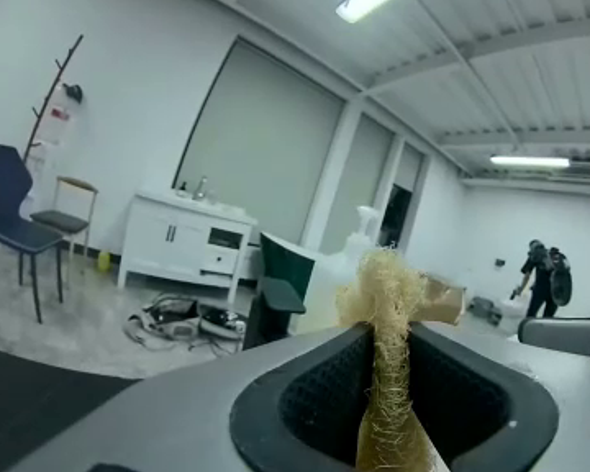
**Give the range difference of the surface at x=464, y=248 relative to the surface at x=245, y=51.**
1.55 meters farther.

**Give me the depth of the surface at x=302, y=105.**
Approximately 3.01 meters.

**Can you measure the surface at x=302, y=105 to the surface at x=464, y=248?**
3.98 meters or so.

